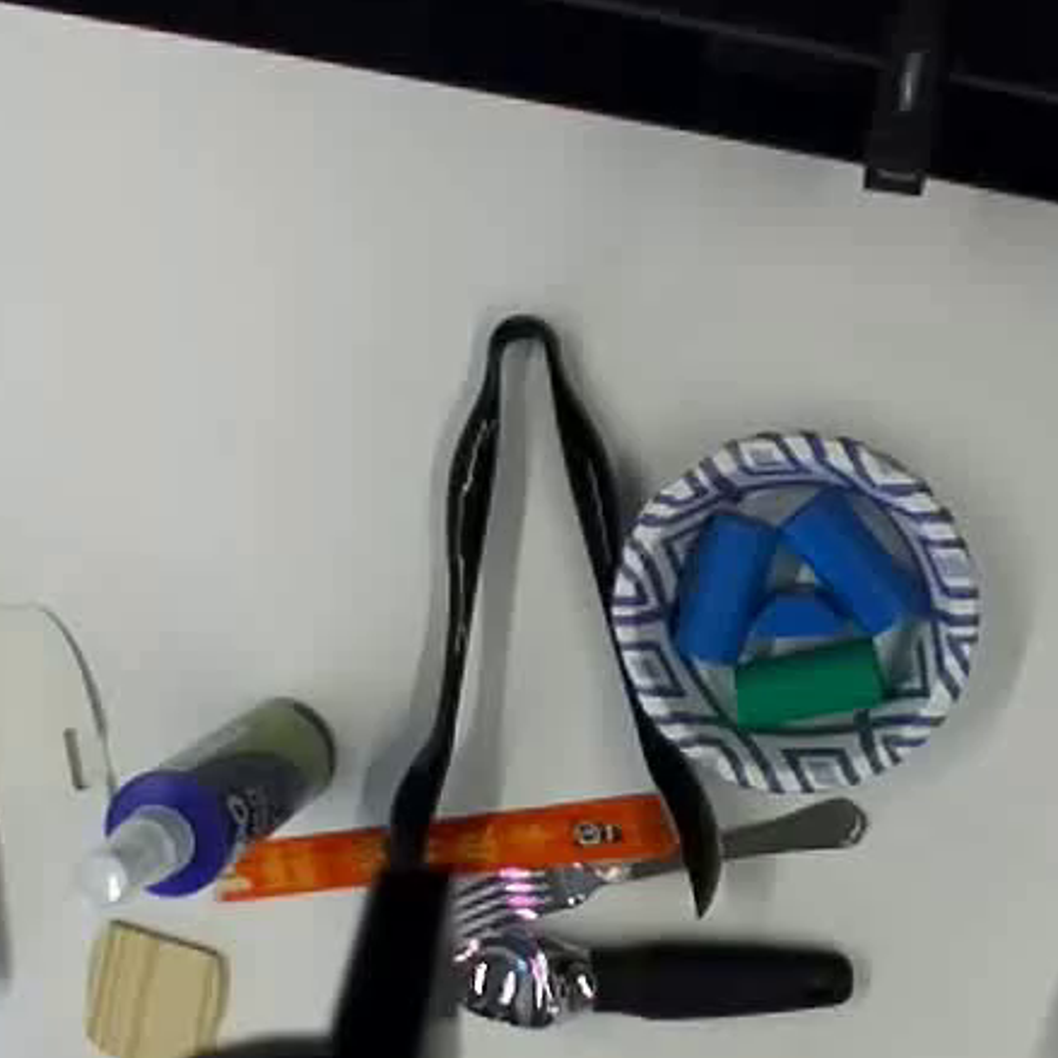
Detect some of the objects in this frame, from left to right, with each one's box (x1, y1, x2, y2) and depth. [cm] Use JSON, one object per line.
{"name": "black tongs", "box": [388, 316, 723, 913], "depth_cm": 75.6}
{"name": "metal fork", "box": [448, 798, 868, 940], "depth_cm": 81.8}
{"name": "patterned paper bowl", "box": [610, 431, 983, 793], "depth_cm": 73.1}
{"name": "blue block", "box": [672, 511, 778, 665], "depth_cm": 73.9}
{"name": "green cylinder", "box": [733, 639, 884, 730], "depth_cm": 74.3}
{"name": "blue block", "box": [750, 588, 863, 643], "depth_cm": 74.5}
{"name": "blue block", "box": [781, 487, 928, 636], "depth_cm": 72.7}

